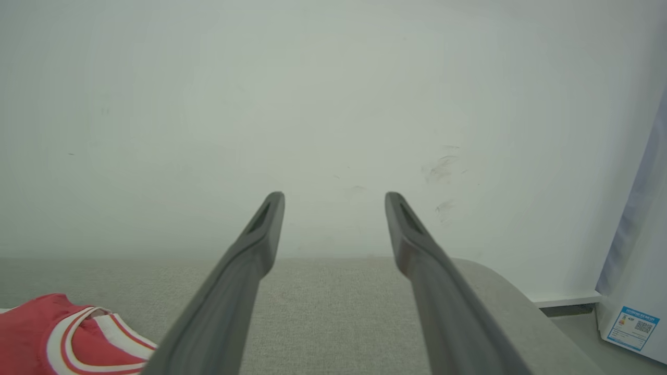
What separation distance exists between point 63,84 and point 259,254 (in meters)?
0.731

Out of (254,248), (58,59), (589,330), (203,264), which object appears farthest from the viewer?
(589,330)

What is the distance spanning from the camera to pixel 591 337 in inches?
26.26

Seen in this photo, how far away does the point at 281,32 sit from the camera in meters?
0.496

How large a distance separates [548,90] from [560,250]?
1.406 feet

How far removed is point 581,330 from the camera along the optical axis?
2.258 ft

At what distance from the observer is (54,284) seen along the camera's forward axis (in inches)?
13.87

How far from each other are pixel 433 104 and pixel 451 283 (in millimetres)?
551

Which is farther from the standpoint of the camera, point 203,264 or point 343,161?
point 343,161

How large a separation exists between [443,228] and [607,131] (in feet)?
1.478

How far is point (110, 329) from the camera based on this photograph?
25.5 centimetres

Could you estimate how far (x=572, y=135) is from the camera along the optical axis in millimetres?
570

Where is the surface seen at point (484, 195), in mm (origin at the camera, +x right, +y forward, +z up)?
(368, 607, -26)

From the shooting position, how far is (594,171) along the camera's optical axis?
0.598 meters

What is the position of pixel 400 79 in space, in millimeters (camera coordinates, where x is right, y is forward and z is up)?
(143, 528, 220)

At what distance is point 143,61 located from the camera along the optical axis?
0.502m

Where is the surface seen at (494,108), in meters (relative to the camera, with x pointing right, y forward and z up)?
(0.357, 0.549, 0.167)

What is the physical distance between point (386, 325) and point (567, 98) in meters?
0.638

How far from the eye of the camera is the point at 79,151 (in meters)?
0.547

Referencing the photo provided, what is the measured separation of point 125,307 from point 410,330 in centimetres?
35.3

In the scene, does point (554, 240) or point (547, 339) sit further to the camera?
point (554, 240)

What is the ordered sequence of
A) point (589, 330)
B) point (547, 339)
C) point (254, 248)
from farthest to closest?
point (589, 330), point (547, 339), point (254, 248)

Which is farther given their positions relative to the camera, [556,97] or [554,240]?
[554,240]
